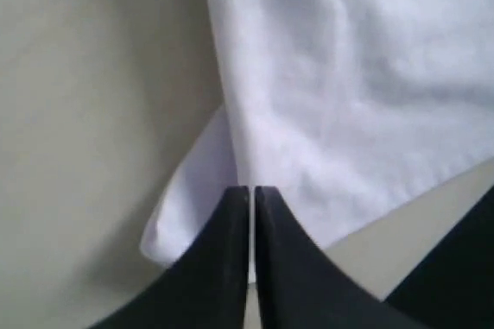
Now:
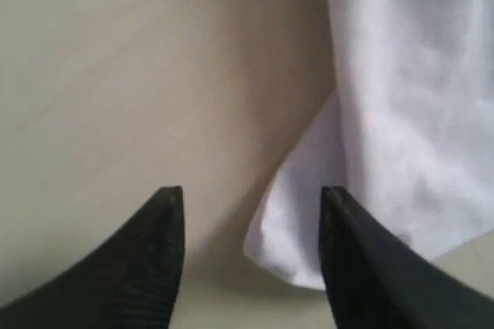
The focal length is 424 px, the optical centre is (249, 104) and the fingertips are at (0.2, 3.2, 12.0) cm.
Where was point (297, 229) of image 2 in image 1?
[192, 225]
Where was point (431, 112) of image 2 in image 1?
[311, 115]
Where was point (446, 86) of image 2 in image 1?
[324, 91]
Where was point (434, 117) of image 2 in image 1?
[315, 119]
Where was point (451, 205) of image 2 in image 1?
[335, 198]
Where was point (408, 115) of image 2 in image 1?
[291, 118]
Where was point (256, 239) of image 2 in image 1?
[152, 238]
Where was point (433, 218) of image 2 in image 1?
[319, 211]
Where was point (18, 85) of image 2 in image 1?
out of view
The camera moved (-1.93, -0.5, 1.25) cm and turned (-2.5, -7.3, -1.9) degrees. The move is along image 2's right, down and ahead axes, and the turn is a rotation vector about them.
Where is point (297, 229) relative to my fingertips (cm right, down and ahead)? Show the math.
In image 1: (192, 225)
Lens distortion: small
Without the rotation = (192, 225) rotated by (2.5, 7.3, 1.9) degrees = (243, 203)
Disparity in x = 243 − 297 = -54 px
Pixels from centre = 243 − 249 = -6 px
Depth = (focal length × move right − pixels from centre × move ahead) / disparity = (424 × (-1.93) − (-6) × 1.25) / (-54) = (-818.32 − (-7.5)) / (-54) = -810.82 / (-54) = 15.0 cm
Right of the camera = (x − centre x) × depth / focal length = (297 − 249) × 15.0 / 424 = 1.7 cm
Down from the camera = (y − centre y) × depth / focal length = (229 − 104) × 15.0 / 424 = 4.4 cm
From the fingertips = (right, down, depth) − fingertips = (1.7, 4.4, 15.0) − (0.2, 3.2, 12.0) = (1.5, 1.2, 3.0) cm
Between the fingers? no
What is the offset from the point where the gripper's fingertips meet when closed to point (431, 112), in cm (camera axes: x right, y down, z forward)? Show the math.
In image 1: (311, 115)
Lens distortion: small
Without the rotation = (311, 115) rotated by (2.5, 7.3, 1.9) degrees = (367, 100)
Disparity in x = 367 − 431 = -64 px
Pixels from centre = 367 − 249 = 118 px
Depth = (focal length × move right − pixels from centre × move ahead) / disparity = (424 × (-1.93) − 118 × 1.25) / (-64) = (-818.32 − 147.5) / (-64) = -965.82 / (-64) = 15.1 cm
Right of the camera = (x − centre x) × depth / focal length = (431 − 249) × 15.1 / 424 = 6.5 cm
Down from the camera = (y − centre y) × depth / focal length = (112 − 104) × 15.1 / 424 = 0.3 cm
From the fingertips = (right, down, depth) − fingertips = (6.5, 0.3, 15.1) − (0.2, 3.2, 12.0) = (6.3, -2.9, 3.1) cm
Between the fingers? no
